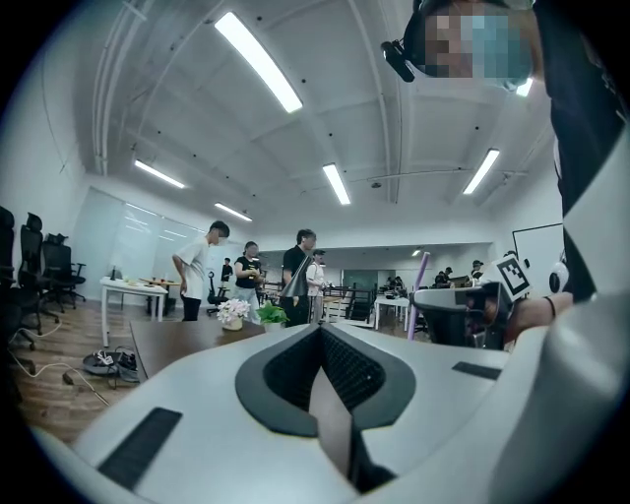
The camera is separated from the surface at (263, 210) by 5.27 metres.
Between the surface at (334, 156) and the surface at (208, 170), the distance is 3.28 metres.
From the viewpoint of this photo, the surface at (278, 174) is 3.61 metres away.
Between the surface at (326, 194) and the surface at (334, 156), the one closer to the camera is the surface at (334, 156).
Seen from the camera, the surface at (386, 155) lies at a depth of 2.36 metres.
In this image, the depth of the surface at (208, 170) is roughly 3.16 metres.
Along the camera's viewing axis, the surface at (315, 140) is 2.39 metres out.
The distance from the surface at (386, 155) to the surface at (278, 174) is 2.65 metres.
